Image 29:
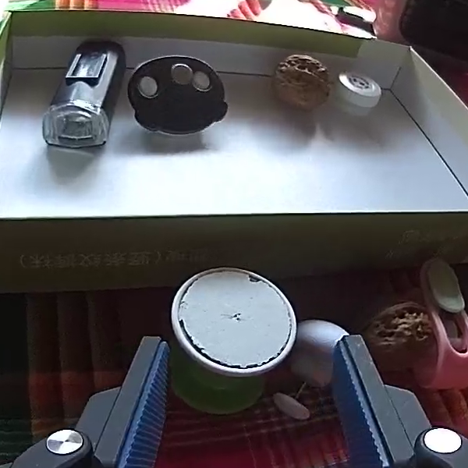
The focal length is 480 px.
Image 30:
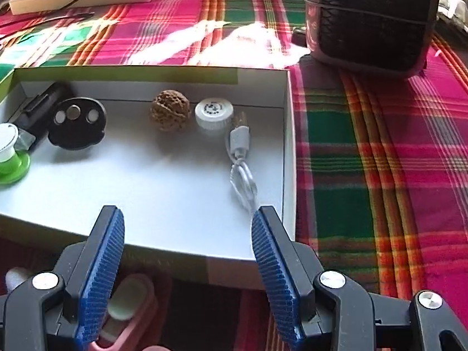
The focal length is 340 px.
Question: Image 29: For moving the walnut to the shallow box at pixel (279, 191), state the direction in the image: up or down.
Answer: Down

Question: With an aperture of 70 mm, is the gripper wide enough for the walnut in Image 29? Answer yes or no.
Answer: Yes

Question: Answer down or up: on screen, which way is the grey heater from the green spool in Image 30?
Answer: Up

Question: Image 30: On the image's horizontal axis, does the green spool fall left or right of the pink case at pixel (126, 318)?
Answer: Left

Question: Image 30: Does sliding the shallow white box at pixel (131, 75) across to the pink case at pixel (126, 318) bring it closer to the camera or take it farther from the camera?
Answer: Closer

